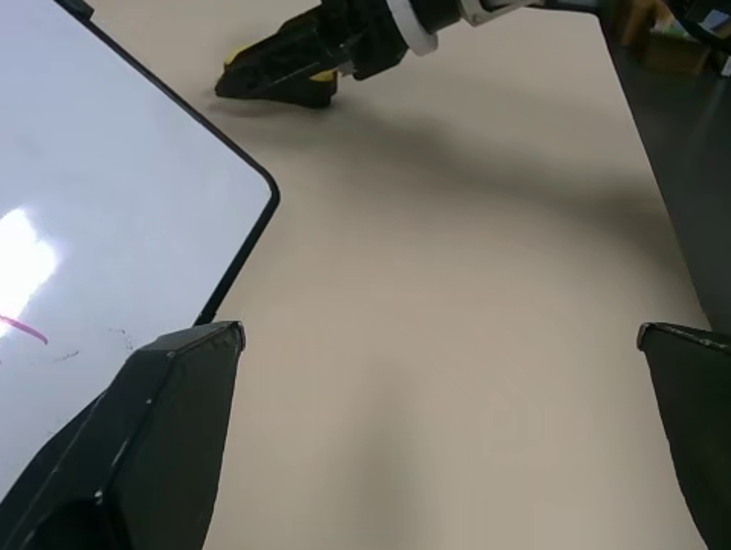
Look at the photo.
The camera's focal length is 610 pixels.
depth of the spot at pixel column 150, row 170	216 millimetres
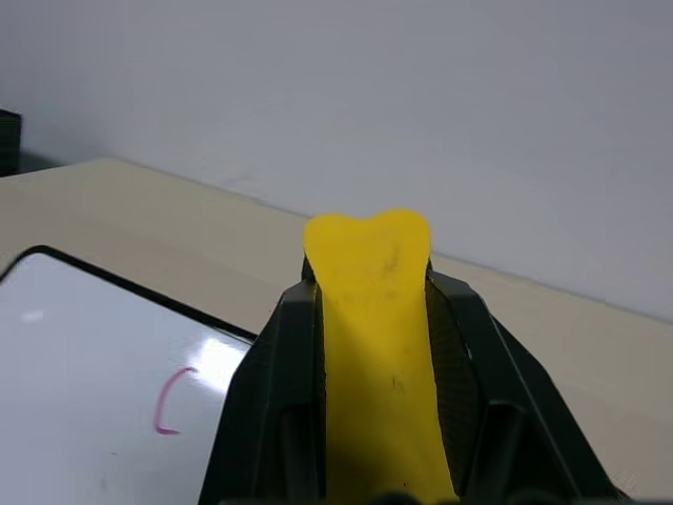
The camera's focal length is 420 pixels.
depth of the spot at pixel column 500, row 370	65 millimetres
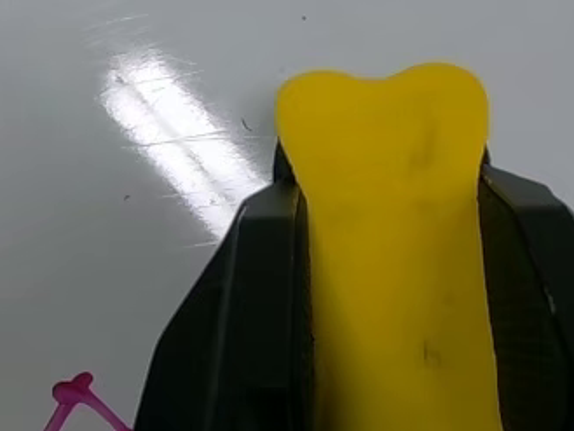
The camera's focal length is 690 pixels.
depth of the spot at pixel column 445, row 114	101 millimetres
